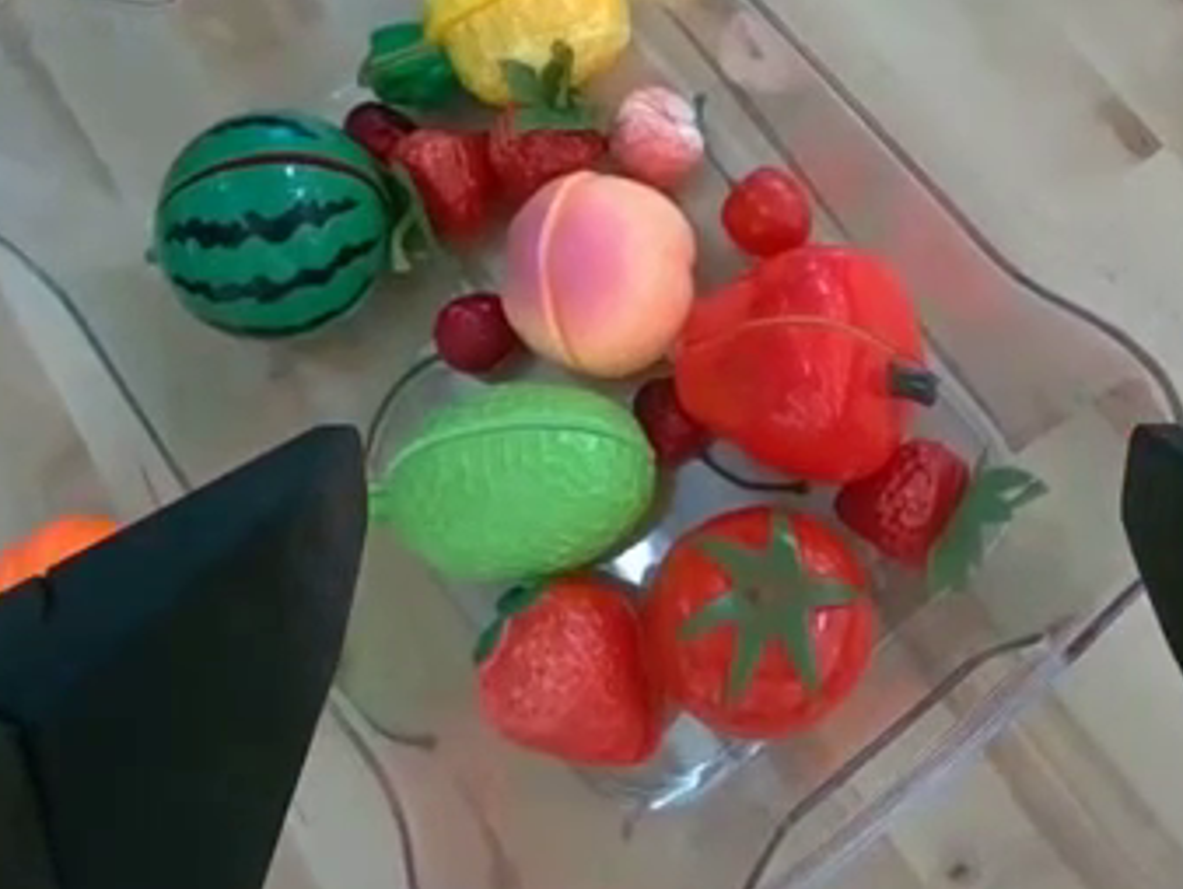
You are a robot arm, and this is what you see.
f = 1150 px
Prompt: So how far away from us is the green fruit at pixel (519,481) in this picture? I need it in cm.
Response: roughly 27.8 cm

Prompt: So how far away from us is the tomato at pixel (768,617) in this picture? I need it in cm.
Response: roughly 26.1 cm

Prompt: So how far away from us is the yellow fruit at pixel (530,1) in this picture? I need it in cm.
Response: roughly 30.8 cm

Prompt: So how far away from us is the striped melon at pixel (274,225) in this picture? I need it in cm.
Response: roughly 29.4 cm

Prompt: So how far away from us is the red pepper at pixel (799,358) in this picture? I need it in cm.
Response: roughly 26.9 cm

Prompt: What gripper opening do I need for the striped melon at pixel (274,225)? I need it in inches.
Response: roughly 2.4 in

